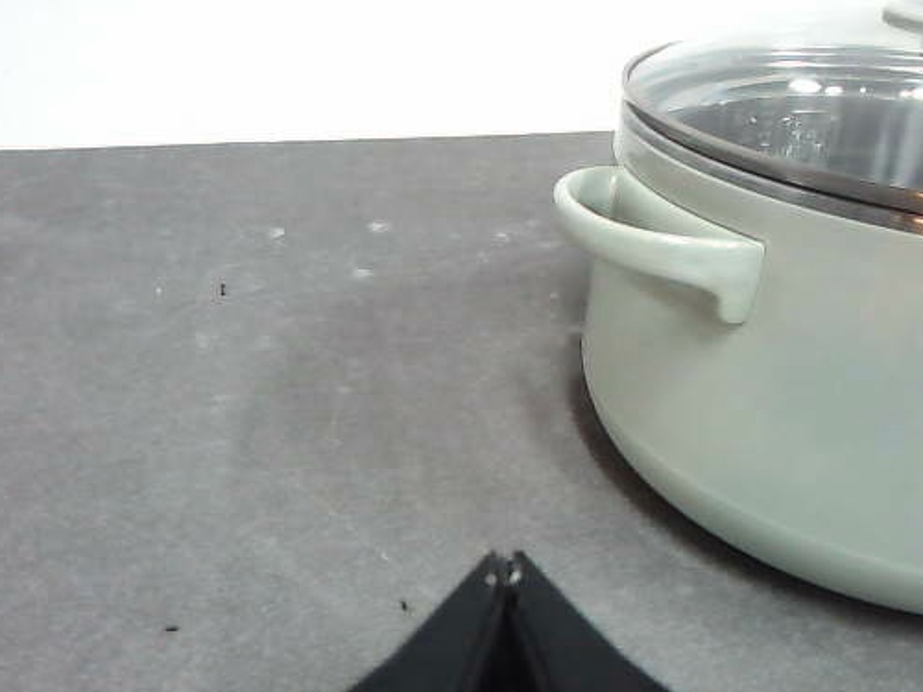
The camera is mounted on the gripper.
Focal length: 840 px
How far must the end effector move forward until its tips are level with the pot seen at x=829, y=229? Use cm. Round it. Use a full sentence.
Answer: The along-axis distance from the fingertips to the pot seen at x=829, y=229 works out to 10 centimetres.
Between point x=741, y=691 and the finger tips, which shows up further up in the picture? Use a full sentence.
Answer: The finger tips are further up in the picture.
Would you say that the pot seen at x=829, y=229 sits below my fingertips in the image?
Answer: No.
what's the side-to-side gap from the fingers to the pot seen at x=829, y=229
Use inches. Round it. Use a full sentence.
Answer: The arm's lateral step to align the jaws with the pot seen at x=829, y=229 is 3 inches to the right.
